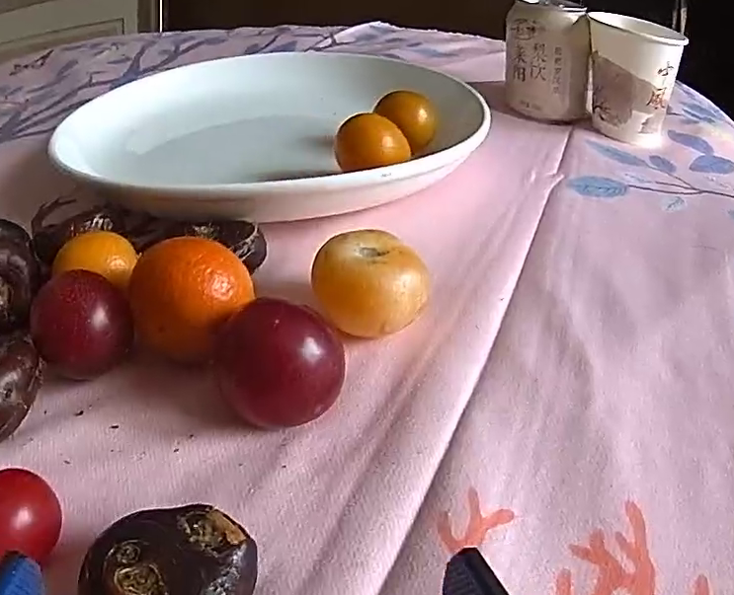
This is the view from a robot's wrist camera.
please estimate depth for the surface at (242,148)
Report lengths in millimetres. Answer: About 364 mm
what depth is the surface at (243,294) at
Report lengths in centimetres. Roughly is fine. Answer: About 20 cm
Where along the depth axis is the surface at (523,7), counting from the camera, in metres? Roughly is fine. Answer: About 0.40 m
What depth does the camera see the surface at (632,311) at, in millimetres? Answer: About 236 mm
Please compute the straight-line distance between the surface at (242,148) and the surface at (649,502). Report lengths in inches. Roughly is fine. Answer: About 12 in
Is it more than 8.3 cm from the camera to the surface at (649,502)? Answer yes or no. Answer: Yes
